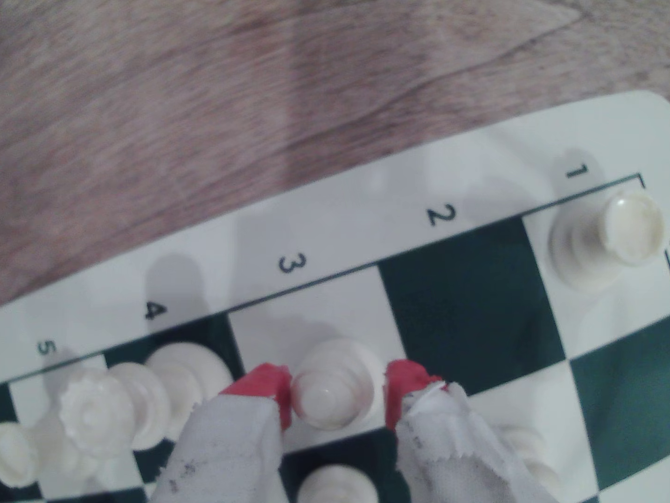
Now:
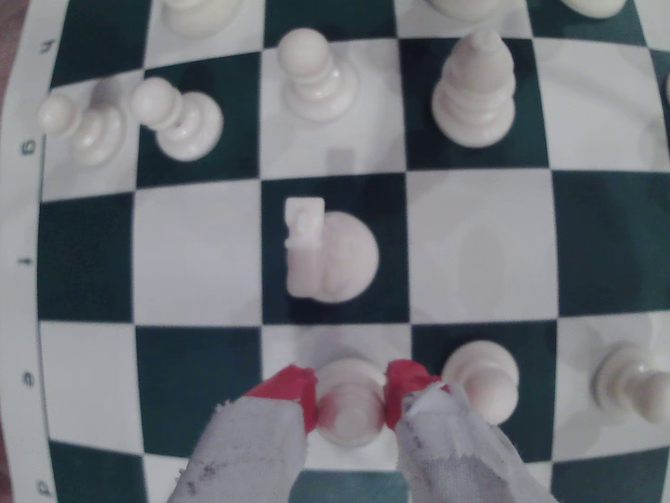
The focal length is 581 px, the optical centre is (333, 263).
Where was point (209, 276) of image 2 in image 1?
out of view
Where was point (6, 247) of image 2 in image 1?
out of view
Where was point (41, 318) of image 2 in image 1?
out of view
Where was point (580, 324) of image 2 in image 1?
out of view
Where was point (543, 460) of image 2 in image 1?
out of view
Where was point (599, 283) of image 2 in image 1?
out of view
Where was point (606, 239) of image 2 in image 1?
out of view
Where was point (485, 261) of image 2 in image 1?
out of view
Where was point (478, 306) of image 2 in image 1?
out of view
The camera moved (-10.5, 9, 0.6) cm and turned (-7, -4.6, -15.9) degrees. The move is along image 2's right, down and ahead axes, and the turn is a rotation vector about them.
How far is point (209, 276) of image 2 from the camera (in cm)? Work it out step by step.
In image 1: out of view, so can't triangulate
Depth ≈ 14.8 cm
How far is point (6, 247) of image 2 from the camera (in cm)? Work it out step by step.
In image 1: out of view, so can't triangulate
Depth ≈ 16.0 cm
